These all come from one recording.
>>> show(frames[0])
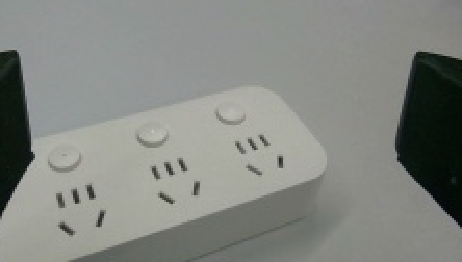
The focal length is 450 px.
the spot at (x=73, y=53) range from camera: 31 centimeters.
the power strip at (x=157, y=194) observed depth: 19 centimeters.
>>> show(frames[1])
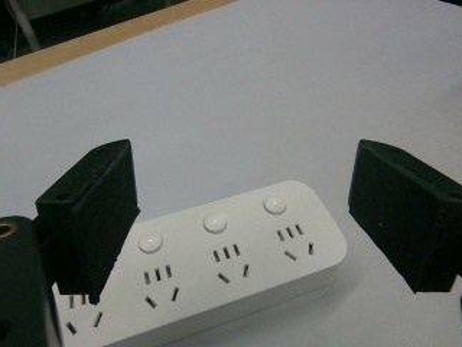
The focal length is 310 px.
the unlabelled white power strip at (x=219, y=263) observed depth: 19 centimeters.
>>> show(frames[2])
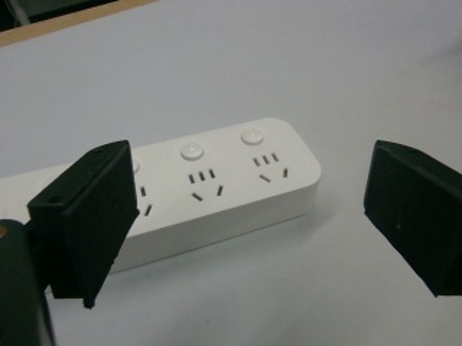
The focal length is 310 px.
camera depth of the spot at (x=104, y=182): 8 centimeters.
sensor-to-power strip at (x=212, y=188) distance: 19 centimeters.
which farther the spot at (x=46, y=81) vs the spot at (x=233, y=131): The spot at (x=46, y=81).
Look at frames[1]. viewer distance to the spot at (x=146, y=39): 43 centimeters.
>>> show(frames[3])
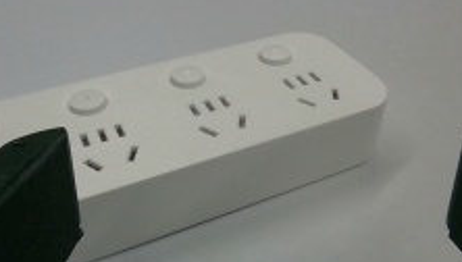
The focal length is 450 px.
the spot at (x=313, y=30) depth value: 30 centimeters.
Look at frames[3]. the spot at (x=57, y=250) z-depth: 9 centimeters.
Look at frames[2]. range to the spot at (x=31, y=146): 26 centimeters.
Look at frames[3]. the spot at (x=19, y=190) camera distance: 8 centimeters.
